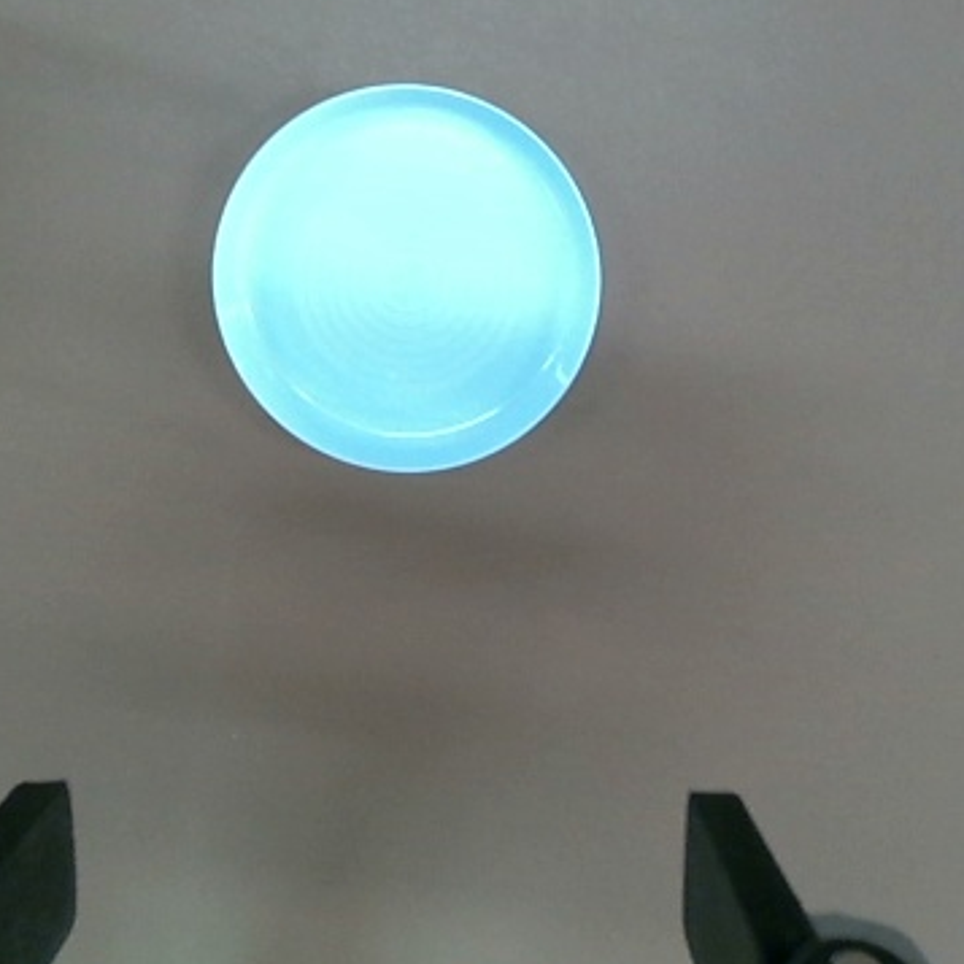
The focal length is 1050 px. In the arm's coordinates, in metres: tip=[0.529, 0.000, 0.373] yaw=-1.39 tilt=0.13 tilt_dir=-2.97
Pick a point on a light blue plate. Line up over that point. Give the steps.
Light blue plate: at (406, 263)
Going straight down, the gripper lands at: (428, 374)
Offset right in the picture: about -0.009 m
Offset up in the picture: about 0.055 m
Picture right, in the arm's axes = (cos(yaw), sin(yaw)) = (cos(-1.39), sin(-1.39)) = (0.180, -0.984)
Picture up, in the arm's axes = (-sin(yaw), cos(yaw)) = (0.984, 0.180)
Move = offset right * picture right + offset up * picture up = -0.009 * (0.180, -0.984) + 0.055 * (0.984, 0.180) = (0.053, 0.019) m
New position = tip + move = (0.529, 0.000) + (0.053, 0.019) = (0.582, 0.019) m
Length of the move = sqrt(0.053^2 + 0.019^2) = 0.056 m
Lined up before moving (within 0.02 m)? 0.056 >= 0.02, so no
